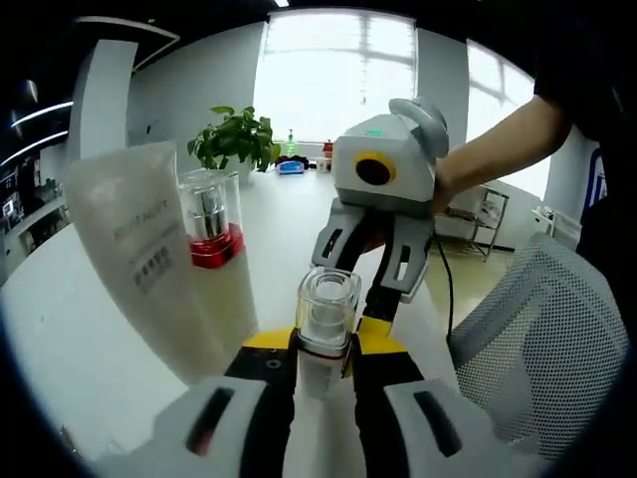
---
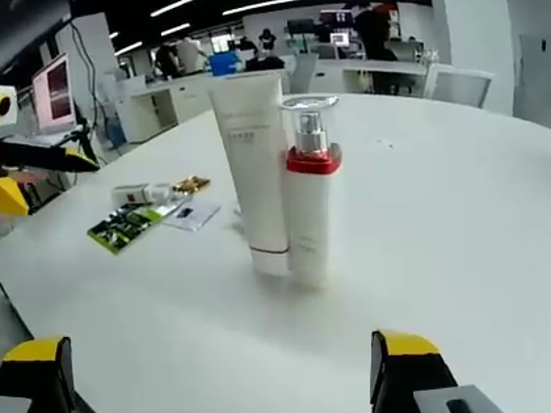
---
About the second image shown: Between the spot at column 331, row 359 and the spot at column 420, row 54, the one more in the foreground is the spot at column 331, row 359.
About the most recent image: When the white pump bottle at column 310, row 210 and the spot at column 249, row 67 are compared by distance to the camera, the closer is the white pump bottle at column 310, row 210.
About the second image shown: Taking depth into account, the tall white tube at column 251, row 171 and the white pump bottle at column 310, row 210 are 2 inches apart.
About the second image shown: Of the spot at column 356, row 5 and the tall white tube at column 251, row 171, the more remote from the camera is the spot at column 356, row 5.
